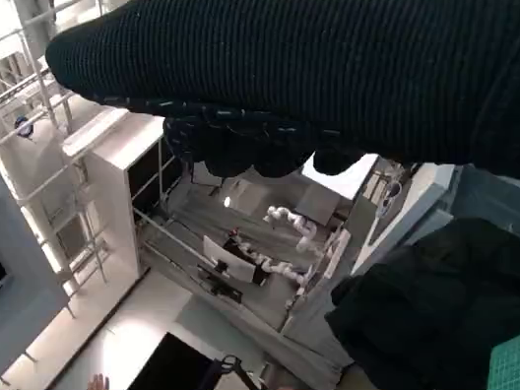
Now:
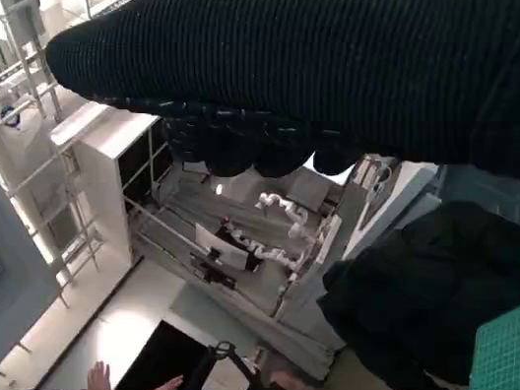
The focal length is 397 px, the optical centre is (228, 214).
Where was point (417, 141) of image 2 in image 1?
on the gripper
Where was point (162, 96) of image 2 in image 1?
on the gripper
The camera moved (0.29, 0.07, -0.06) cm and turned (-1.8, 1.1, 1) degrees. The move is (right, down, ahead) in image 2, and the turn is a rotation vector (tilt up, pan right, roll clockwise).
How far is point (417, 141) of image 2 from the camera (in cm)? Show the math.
Match in image 1: it moves with the camera, so can't triangulate
Estimated depth: about 6.1 cm
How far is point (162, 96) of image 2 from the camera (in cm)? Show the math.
Match in image 1: it moves with the camera, so can't triangulate
Estimated depth: about 7.6 cm
